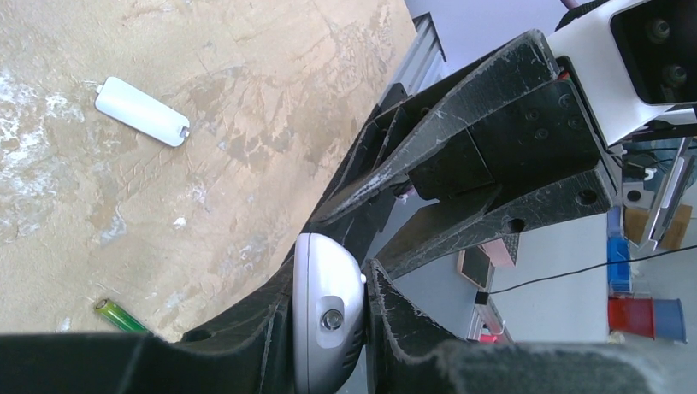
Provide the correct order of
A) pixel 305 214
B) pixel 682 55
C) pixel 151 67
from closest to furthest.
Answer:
pixel 682 55
pixel 151 67
pixel 305 214

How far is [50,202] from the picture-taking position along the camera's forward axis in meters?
0.227

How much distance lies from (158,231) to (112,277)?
4.3 centimetres

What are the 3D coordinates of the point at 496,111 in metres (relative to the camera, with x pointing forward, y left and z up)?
(0.175, -0.071, 0.041)

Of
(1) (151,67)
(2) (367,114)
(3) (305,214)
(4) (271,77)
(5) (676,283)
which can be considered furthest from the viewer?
(5) (676,283)

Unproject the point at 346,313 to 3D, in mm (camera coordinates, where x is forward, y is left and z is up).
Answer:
(89, 0, -28)

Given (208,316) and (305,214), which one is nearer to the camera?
(208,316)

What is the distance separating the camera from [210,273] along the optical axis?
309 mm

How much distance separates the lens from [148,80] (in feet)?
0.913

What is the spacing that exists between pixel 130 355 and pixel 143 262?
0.271 m

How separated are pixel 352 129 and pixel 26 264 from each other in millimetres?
349

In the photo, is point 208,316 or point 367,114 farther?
point 367,114

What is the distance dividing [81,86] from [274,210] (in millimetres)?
181

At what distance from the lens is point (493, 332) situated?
846 millimetres

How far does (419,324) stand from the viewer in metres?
0.079

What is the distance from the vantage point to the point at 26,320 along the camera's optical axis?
0.216 metres

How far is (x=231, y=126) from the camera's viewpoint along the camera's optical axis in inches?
13.15

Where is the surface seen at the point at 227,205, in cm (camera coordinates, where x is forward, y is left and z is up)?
(32.6, 10.6, -0.8)

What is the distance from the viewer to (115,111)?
25.7cm

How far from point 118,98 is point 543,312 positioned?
264.5 centimetres

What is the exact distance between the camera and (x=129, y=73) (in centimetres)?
26.8

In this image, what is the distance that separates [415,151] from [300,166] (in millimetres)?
251

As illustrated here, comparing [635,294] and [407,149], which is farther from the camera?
[635,294]
